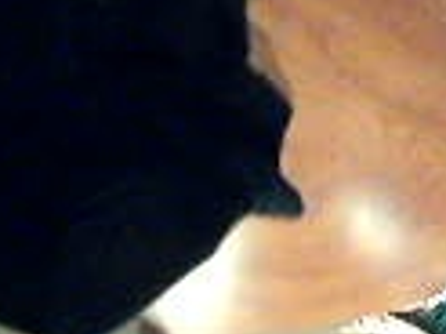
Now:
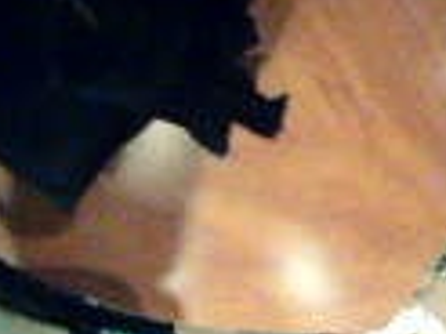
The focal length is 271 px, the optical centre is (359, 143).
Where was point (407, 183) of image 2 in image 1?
[430, 123]
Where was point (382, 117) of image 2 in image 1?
[355, 30]
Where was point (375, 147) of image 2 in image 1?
[356, 79]
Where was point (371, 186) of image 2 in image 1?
[369, 140]
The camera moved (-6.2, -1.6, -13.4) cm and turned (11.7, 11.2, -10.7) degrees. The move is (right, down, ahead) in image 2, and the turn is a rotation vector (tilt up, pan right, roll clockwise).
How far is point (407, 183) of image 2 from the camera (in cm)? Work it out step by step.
In image 1: (430, 123)
Lens distortion: small
Corrected for the turn = (430, 123) rotated by (-11.7, -11.2, 10.7) degrees = (373, 187)
Parallax in x = 373 - 407 = -34 px
Pixels from centre = 373 - 359 = 14 px
Depth = (focal length * move right - pixels from centre * move ahead) / parallax = (271 * (-6.2) - 14 * (-13.4)) / (-34) = (-1680.2 - (-187.6)) / (-34) = -1492.6 / (-34) = 43.9 cm
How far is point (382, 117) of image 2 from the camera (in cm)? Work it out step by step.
In image 1: (355, 30)
Lens distortion: too large to triangulate
Estimated depth: about 35.0 cm
